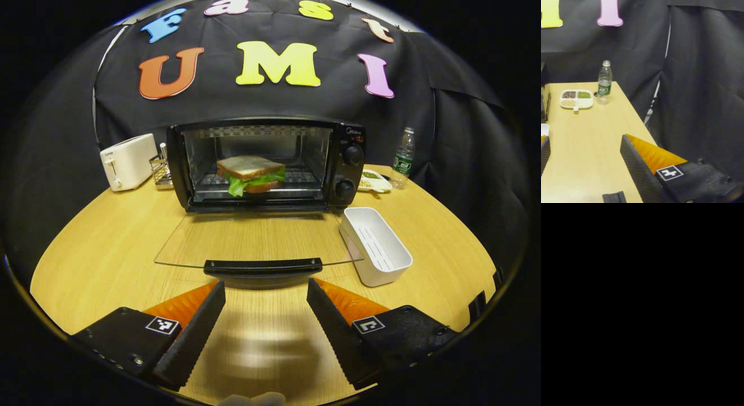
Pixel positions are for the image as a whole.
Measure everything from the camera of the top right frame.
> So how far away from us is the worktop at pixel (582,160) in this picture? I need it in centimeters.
38.5
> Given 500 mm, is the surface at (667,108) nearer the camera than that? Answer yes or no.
no
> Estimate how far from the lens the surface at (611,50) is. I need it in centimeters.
82.8
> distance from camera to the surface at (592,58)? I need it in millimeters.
802
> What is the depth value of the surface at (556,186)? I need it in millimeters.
279
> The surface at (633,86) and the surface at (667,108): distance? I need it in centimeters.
31.7
